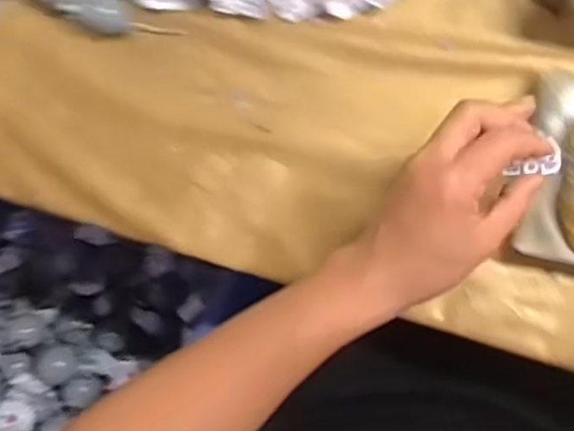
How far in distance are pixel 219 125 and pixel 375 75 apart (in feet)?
0.36

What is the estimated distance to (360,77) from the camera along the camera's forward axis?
41.8cm

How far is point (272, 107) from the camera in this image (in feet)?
1.40

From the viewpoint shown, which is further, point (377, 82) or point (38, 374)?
point (38, 374)

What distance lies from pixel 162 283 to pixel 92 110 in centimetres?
38.3

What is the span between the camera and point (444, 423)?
424 millimetres

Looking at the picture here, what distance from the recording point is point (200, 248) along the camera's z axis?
431mm

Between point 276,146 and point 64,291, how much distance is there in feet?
1.41

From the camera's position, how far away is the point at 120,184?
0.45 meters

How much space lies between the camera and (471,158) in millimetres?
300

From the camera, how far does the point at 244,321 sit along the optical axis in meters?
0.35

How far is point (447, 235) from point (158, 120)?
0.736 ft

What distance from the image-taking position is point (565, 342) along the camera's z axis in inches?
15.54

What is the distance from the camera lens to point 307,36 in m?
0.43

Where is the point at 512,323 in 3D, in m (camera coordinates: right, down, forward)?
(0.143, 0.068, 0.397)

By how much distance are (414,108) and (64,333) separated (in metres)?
0.50

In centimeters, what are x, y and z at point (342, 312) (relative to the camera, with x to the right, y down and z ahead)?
(3.0, 4.7, 33.2)

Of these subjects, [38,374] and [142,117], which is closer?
[142,117]

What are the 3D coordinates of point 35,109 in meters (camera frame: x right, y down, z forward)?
(-0.164, -0.075, 0.463)

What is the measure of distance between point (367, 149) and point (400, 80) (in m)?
0.05
